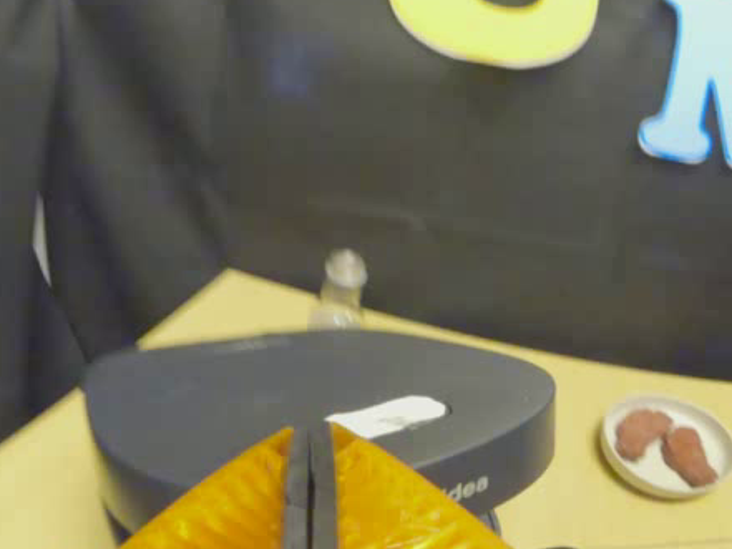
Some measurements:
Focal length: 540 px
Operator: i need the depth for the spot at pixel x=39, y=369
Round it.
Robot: The depth is 36 inches.
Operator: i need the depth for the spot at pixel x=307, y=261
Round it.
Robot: The depth is 35 inches.
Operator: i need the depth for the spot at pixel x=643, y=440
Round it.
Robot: The depth is 24 inches.
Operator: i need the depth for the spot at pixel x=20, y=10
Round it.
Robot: The depth is 24 inches.
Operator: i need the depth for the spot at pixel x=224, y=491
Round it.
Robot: The depth is 5 inches.
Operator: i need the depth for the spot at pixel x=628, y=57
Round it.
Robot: The depth is 25 inches.
